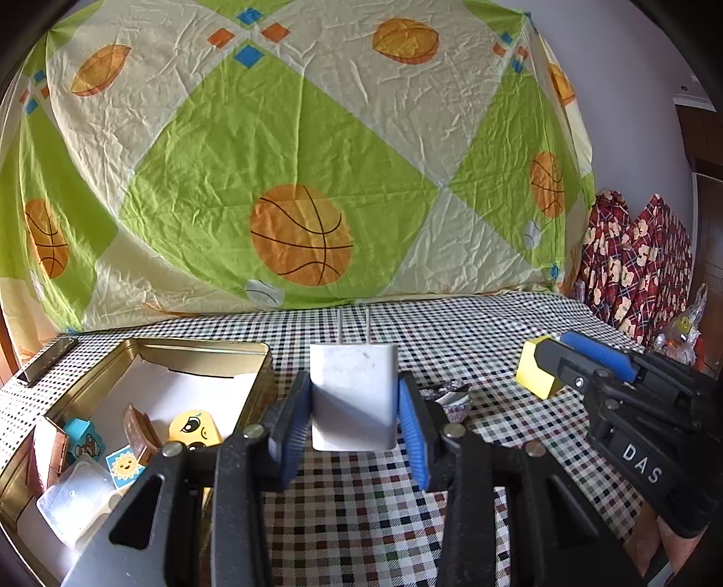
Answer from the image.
Estimate the true distance between the gold tin located at 190,350 and the yellow face block located at 194,427. Report lengths in cm. Round it.
12 centimetres
Distance of the yellow face block located at 194,427 from the lens (cm)? Round it.
16 centimetres
Estimate the camera's range to the gold tin located at 190,350. Report lengths in cm. Round it.
26 centimetres
Distance of the basketball-print sheet located at 298,181 from the lens (cm)? Round it.
36 centimetres
Need depth of the point at 264,337 from the camera. Report lengths in cm. Round it.
38 centimetres
Which one is more in the foreground, the point at 457,165 or the white plug charger located at 355,395?
the white plug charger located at 355,395
What is the distance between the camera and the point at 499,156 (cm)? Round it.
42 centimetres
